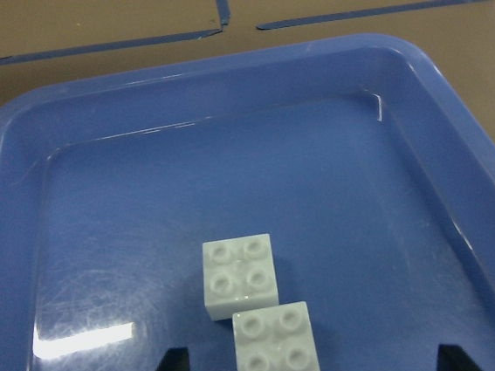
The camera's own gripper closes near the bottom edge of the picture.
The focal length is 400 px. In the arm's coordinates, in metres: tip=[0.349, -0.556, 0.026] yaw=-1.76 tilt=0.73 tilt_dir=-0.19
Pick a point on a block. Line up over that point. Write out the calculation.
Block: pixel (274, 340)
Spot straight below the gripper: (311, 358)
Gap right in the picture ≈ -0.015 m
Gap up in the picture ≈ 0.007 m
Picture right, in the arm's axes = (cos(yaw), sin(yaw)) = (cos(-1.76), sin(-1.76)) = (-0.188, -0.982)
Picture up, in the arm's axes = (-sin(yaw), cos(yaw)) = (0.982, -0.188)
Move = gap right · picture right + gap up · picture up = -0.015 · (-0.188, -0.982) + 0.007 · (0.982, -0.188) = (0.010, 0.013) m
Goal = tip + move = (0.349, -0.556) + (0.010, 0.013) = (0.359, -0.543) m
Distance to move = √(0.010² + 0.013²) = 0.016 m
Lined up before moving (within 0.02 m)? 0.016 < 0.02, so yes
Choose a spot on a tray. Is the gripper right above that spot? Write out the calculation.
Tray: pixel (336, 146)
Spot straight below the gripper: (311, 358)
Gap right in the picture ≈ 0.024 m
Gap up in the picture ≈ 0.132 m
Picture right, in the arm's axes = (cos(yaw), sin(yaw)) = (cos(-1.76), sin(-1.76)) = (-0.188, -0.982)
Picture up, in the arm's axes = (-sin(yaw), cos(yaw)) = (0.982, -0.188)
Move = gap right · picture right + gap up · picture up = 0.024 · (-0.188, -0.982) + 0.132 · (0.982, -0.188) = (0.125, -0.048) m
Goal = tip + move = (0.349, -0.556) + (0.125, -0.048) = (0.474, -0.604) m
Distance to move = √(0.125² + (-0.048)²) = 0.134 m
Lined up (within 0.02 m)? 0.134 ≥ 0.02, so no
